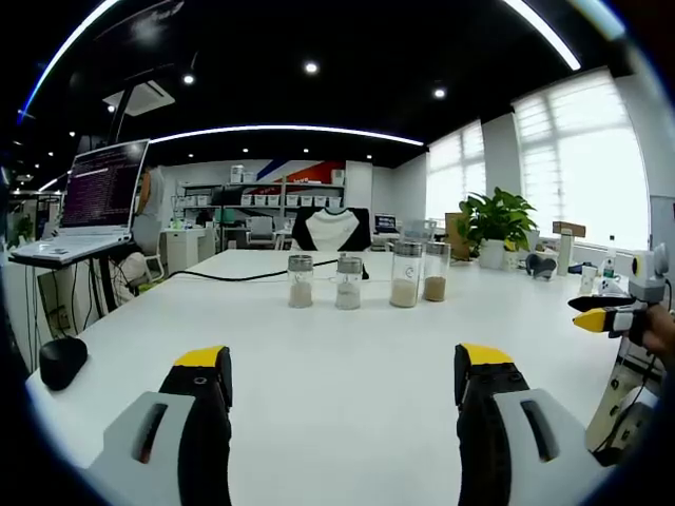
**Question:** Say the depth of the point at (325, 226). Answer in cm. Answer in a sentence.
**Answer:** The camera sees the point at (325, 226) at a depth of 131.4 cm.

**Question:** What's the camera's distance to the point at (234, 419) in cm? Answer in a sentence.
**Answer:** The z-distance from the camera to the point at (234, 419) is 12.2 cm.

**Question:** Not the pixel distance, the real one: how far is the point at (264, 349) from the point at (234, 419) in cm? Answer in a sentence.
**Answer:** The straight-line distance between the point at (264, 349) and the point at (234, 419) is 11.7 cm.

**Question:** Find the distance between the point at (172, 177) and the point at (388, 324). Answer in cm. Answer in a sentence.
**Answer:** The point at (172, 177) and the point at (388, 324) are 633.1 cm apart.

**Question:** 300 cm — is the point at (172, 177) closer than that to the camera? Answer yes or no.
**Answer:** No.

**Question:** Which of these is closer to the viewer: the point at (266, 349) or the point at (388, 324)? Answer in a sentence.
**Answer:** Of the point at (266, 349) and the point at (388, 324), the lower depth value goes to the point at (266, 349).

